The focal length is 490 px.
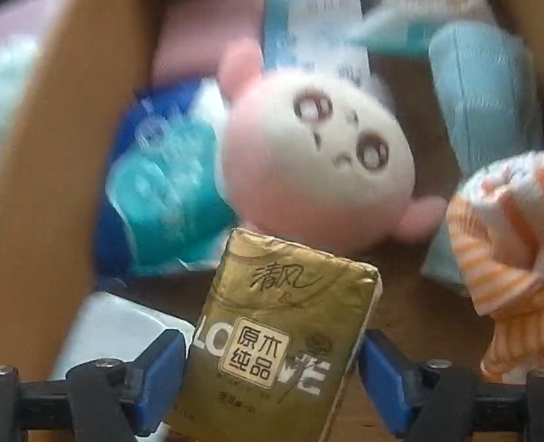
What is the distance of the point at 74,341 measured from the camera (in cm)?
23.5

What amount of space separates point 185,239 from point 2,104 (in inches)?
6.70

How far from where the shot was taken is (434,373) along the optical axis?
0.092 metres

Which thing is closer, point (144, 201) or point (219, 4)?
point (144, 201)

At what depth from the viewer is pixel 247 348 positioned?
0.389 ft

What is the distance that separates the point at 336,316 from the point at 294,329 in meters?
0.011

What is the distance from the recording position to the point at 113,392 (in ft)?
0.277

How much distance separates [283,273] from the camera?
0.395 ft

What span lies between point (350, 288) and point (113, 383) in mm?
59

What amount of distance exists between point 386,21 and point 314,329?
0.246 metres

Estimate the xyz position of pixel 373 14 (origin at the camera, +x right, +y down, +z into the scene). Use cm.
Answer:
(6.9, -14.1, 30.3)

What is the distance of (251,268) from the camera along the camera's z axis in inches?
4.83

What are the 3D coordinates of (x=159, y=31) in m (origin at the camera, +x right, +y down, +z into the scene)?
(-0.093, -0.157, 0.370)

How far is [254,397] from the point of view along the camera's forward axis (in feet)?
0.379

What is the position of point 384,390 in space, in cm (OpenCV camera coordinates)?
(2.4, 3.6, 9.7)

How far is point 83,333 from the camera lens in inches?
9.22

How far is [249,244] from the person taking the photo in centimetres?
12.5

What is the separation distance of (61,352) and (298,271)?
0.173 metres

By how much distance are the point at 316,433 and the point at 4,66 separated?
34.0cm
